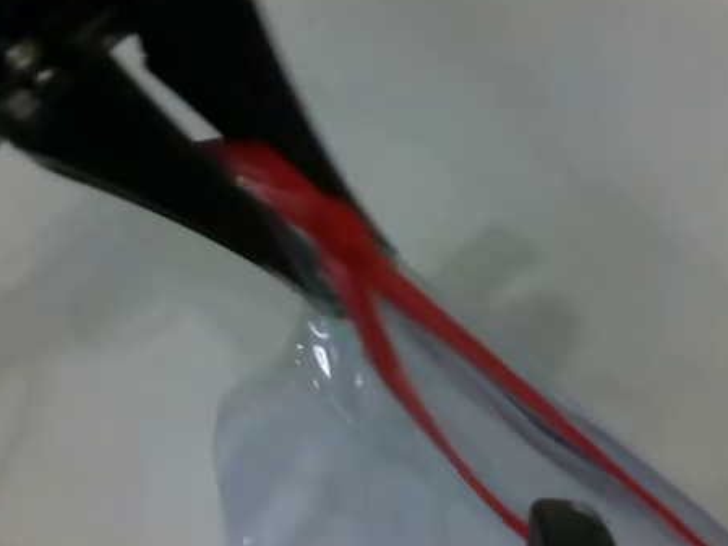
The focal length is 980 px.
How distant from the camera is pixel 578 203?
0.367 m

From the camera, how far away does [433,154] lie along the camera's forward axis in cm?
39.7

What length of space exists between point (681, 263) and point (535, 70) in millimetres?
111

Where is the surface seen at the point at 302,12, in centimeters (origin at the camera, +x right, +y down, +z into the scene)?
(-2.9, -12.1, 46.0)

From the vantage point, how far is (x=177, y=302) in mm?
399

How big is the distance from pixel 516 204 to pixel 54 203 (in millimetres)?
213

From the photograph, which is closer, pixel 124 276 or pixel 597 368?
pixel 597 368

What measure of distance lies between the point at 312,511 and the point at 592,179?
159mm

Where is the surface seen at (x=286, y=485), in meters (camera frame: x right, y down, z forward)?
(-0.027, 0.074, 0.341)

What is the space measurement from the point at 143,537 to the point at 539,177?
197mm

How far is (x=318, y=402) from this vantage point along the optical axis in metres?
0.354

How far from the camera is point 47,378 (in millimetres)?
401

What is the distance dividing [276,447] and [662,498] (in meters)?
0.131

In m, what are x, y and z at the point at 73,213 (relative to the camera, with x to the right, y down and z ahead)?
(-0.131, -0.027, 0.443)

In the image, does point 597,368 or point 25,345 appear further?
point 25,345

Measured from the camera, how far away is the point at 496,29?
16.74 inches

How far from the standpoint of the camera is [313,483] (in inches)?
13.32

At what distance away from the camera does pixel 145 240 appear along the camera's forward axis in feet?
1.379

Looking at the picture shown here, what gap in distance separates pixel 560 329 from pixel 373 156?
112 mm

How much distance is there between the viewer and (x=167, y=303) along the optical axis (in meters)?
0.401

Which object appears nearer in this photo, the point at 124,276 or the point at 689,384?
the point at 689,384
